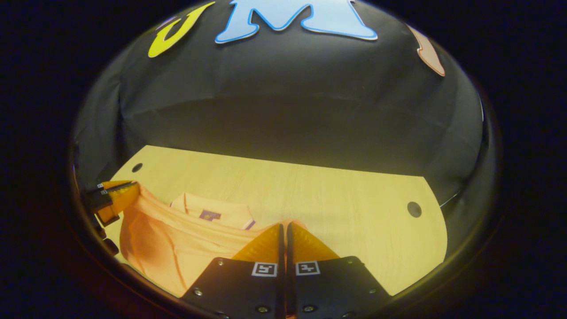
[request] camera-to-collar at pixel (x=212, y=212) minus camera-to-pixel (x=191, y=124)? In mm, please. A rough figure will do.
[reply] -96
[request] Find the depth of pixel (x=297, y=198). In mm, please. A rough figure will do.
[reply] 256
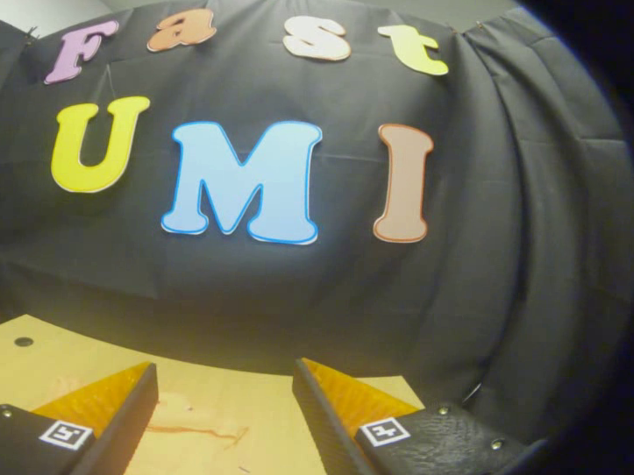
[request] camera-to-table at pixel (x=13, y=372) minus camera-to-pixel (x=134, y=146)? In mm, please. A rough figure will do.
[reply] -311
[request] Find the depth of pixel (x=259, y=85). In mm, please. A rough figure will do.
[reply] 598
